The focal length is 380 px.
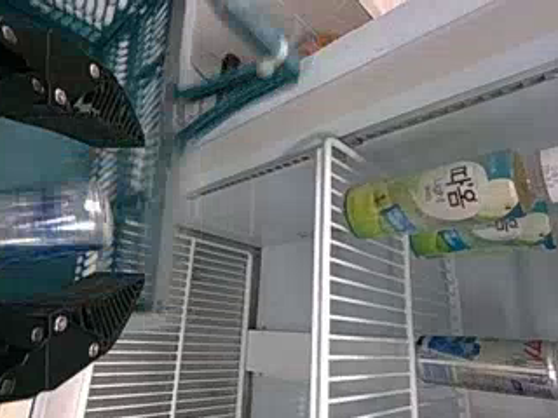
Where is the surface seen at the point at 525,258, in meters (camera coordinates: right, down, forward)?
(0.341, 0.069, 0.530)

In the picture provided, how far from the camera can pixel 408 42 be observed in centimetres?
26.3

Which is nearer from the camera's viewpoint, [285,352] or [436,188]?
[436,188]

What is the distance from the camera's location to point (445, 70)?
0.944 ft

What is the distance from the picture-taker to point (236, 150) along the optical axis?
0.428 meters

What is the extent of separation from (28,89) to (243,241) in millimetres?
749

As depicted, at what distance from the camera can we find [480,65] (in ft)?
0.921

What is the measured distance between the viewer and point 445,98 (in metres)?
0.319

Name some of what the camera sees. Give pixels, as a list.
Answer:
- silver-and-blue cylindrical can (34, 227)

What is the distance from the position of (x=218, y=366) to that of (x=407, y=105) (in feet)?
2.128

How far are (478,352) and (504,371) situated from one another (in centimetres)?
2.7

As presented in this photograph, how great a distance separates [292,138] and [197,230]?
0.447 meters

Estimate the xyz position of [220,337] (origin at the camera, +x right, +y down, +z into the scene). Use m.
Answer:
(-0.122, 0.267, 0.788)

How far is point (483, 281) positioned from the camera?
0.558 meters

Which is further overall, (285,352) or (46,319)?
(285,352)

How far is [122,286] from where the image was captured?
6.39 inches

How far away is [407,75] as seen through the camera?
0.295m

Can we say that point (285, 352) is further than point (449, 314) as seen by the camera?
Yes
